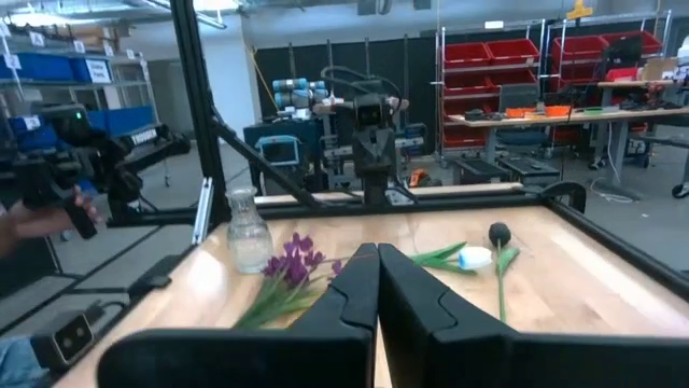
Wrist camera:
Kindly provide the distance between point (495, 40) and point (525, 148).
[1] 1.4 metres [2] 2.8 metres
[1]
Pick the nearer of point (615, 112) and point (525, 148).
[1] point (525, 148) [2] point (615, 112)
[2]
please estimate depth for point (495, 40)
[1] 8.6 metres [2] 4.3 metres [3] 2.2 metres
[2]
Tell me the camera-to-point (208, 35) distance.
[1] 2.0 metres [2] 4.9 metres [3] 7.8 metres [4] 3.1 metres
[2]
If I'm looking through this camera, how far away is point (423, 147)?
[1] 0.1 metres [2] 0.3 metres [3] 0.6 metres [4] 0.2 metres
[3]
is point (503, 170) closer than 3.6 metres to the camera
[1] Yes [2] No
[1]
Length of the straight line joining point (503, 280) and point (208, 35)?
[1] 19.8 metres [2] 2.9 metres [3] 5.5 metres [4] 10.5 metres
[3]
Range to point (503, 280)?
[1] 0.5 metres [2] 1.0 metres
[1]
